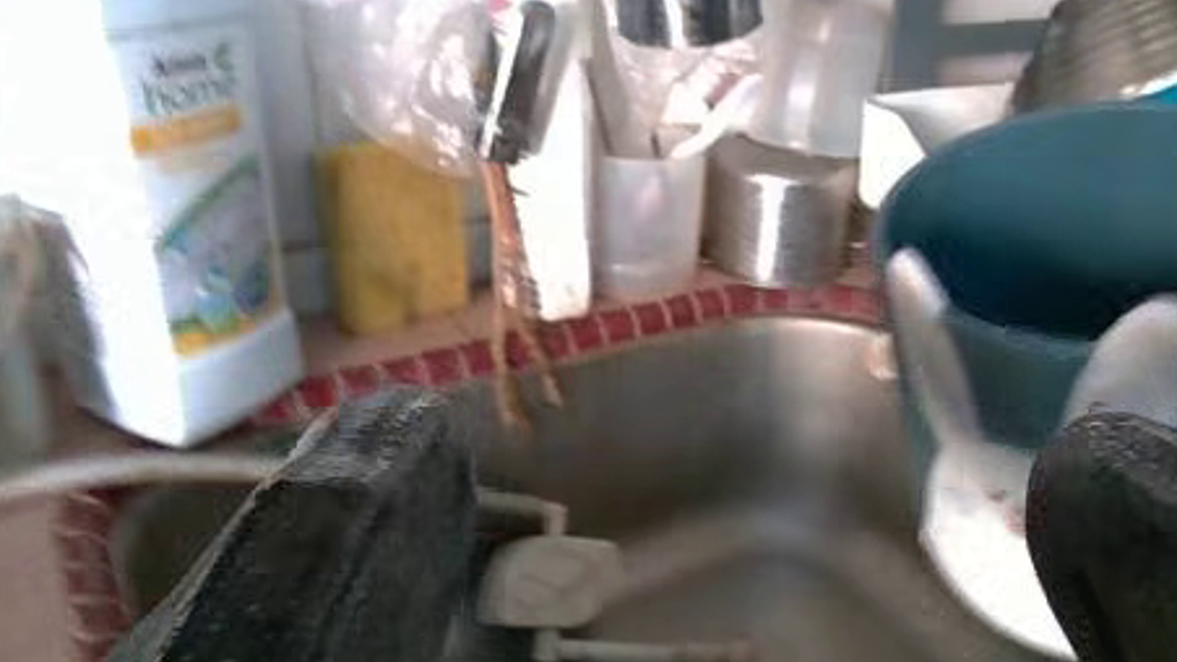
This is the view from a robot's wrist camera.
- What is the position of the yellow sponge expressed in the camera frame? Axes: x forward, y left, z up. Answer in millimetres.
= 506, 140, 72
